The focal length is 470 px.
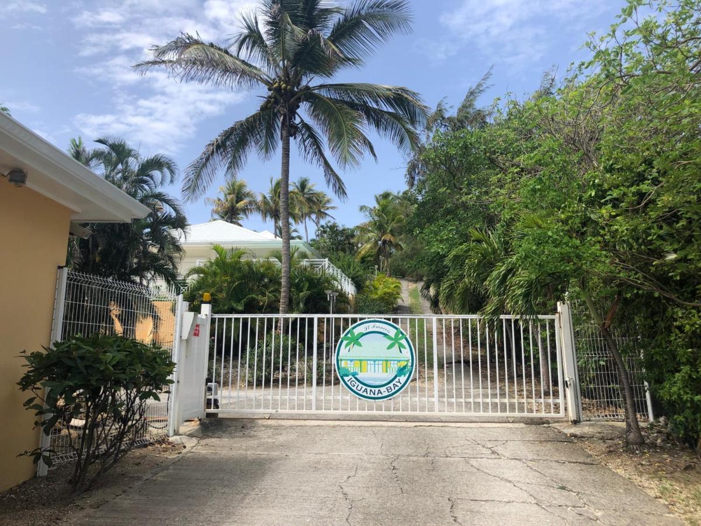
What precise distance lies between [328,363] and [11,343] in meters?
9.71

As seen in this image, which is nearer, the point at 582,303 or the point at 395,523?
the point at 395,523

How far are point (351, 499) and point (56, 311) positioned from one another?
384 centimetres

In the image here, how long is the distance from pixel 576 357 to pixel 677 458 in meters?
2.17

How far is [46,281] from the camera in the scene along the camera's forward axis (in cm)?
519

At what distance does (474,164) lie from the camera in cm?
1332

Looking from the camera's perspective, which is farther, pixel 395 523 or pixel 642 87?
pixel 642 87

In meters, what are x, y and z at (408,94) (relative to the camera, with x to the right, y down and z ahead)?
(1.82, -5.25, 14.58)

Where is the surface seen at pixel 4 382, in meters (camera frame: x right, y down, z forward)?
(-3.41, 1.18, 4.60)

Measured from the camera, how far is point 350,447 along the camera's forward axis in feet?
20.6

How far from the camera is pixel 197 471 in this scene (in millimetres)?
5352

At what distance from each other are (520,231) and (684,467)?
361 centimetres

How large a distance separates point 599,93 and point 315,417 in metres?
6.31

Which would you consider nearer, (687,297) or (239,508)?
(239,508)

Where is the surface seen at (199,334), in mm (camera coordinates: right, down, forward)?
(-2495, 1173, 7707)

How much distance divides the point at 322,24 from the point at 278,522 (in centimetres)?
1418

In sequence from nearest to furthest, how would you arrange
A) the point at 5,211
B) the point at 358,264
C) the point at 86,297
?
the point at 5,211, the point at 86,297, the point at 358,264

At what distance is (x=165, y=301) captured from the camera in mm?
7051

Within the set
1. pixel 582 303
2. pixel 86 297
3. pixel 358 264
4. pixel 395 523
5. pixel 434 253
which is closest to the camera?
pixel 395 523

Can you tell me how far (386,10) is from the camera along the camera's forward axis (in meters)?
13.6

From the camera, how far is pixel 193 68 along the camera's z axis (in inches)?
551

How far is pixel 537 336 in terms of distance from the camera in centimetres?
851

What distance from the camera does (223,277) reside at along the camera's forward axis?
18141mm
